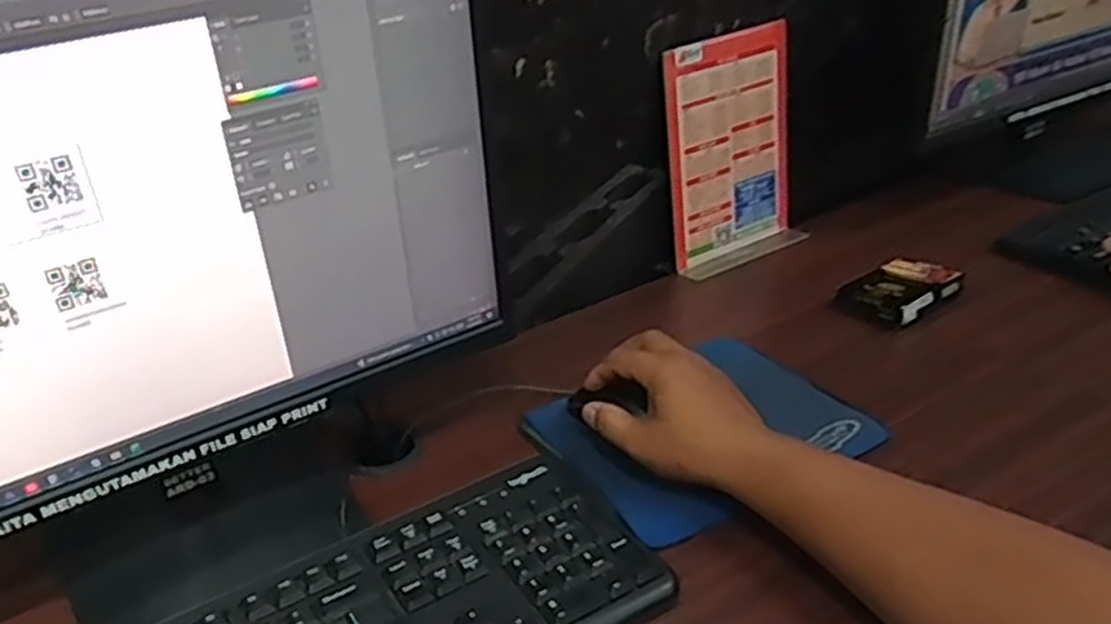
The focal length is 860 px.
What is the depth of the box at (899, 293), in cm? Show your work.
Edges: (835, 301), (964, 277)
Real size ~ 11.6 cm
Size in pixels = sqrt((964 - 835)**2 + (301 - 277)**2) = 131 px
Distance from the camera = focal length * real size / size in pixels = 860 * 11.6 / 131 = 76.2 cm
